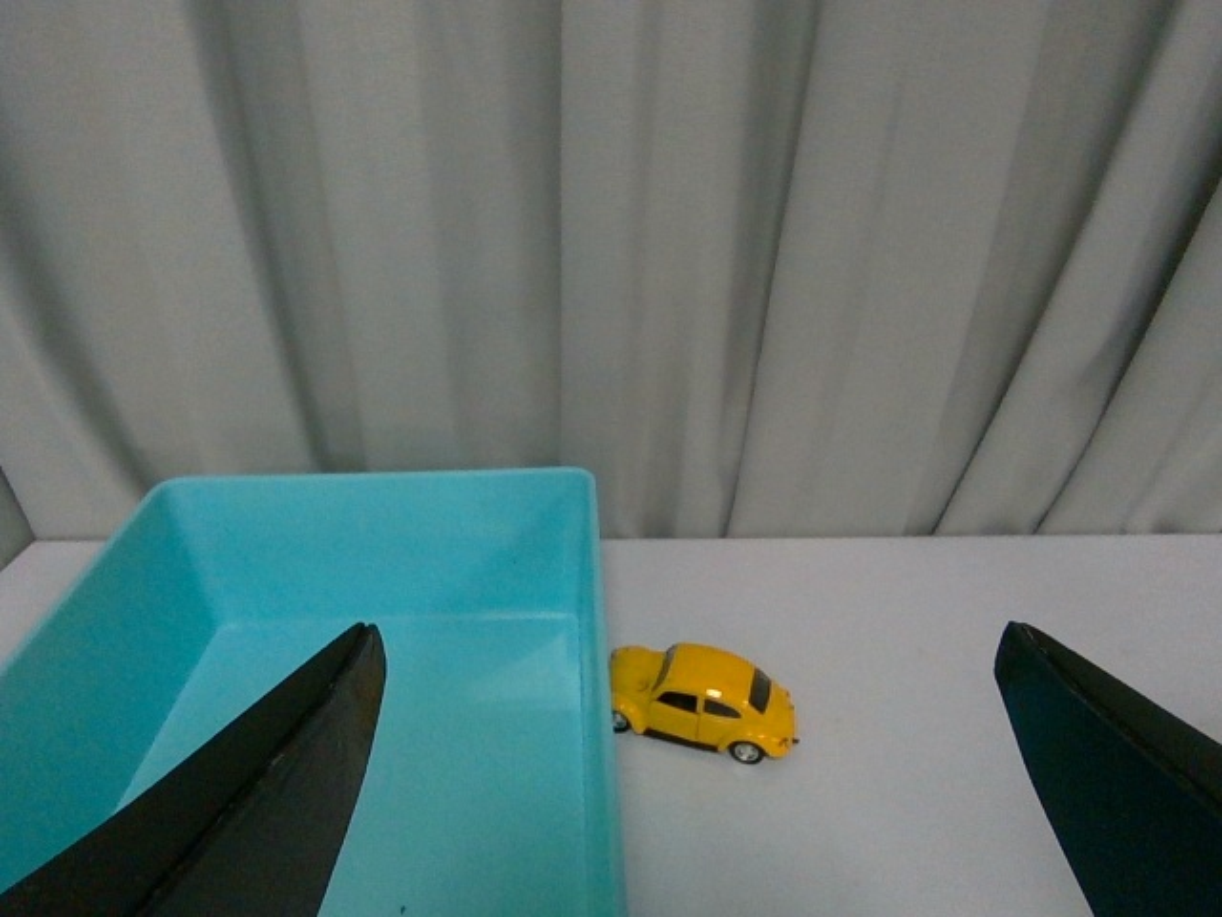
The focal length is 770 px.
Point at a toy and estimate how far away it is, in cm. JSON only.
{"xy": [694, 696], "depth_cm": 37.8}
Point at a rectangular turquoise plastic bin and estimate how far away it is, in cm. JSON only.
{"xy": [231, 577], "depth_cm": 44.6}
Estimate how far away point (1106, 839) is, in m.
0.081
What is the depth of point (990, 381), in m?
0.483
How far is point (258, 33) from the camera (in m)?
0.370
